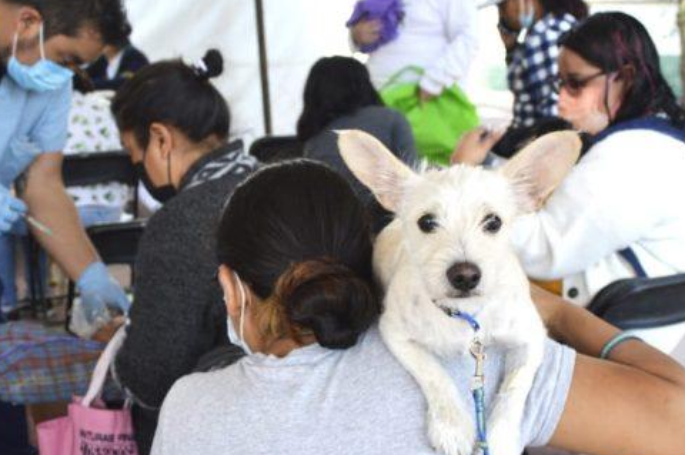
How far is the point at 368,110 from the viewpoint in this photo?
406 cm

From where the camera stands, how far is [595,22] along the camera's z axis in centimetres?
309

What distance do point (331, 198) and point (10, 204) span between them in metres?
1.75

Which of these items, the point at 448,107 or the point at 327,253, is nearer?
the point at 327,253

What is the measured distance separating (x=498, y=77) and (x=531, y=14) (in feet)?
37.1

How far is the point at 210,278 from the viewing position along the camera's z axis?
7.18ft

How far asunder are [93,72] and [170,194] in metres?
3.95

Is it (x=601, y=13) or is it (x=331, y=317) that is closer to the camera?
(x=331, y=317)

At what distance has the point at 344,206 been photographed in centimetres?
135

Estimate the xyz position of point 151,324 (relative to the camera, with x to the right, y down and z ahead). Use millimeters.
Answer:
(-421, 215, 2226)

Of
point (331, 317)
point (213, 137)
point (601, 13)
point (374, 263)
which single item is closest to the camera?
point (331, 317)

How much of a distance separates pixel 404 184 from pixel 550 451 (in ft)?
8.55

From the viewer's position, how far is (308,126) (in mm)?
4148

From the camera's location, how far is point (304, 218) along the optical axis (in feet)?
4.34

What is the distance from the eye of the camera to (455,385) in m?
1.32

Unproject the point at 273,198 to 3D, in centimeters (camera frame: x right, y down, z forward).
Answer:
(-9, -4, 134)

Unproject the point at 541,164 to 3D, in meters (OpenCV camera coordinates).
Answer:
(0.34, -0.11, 1.72)

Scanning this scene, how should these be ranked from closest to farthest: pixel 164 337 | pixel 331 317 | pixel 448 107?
pixel 331 317 < pixel 164 337 < pixel 448 107

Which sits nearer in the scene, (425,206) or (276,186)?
(276,186)

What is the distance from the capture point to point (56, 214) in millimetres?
3189

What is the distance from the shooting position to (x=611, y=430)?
1.37m

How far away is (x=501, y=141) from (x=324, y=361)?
259 cm

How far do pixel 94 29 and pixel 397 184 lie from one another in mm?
1427
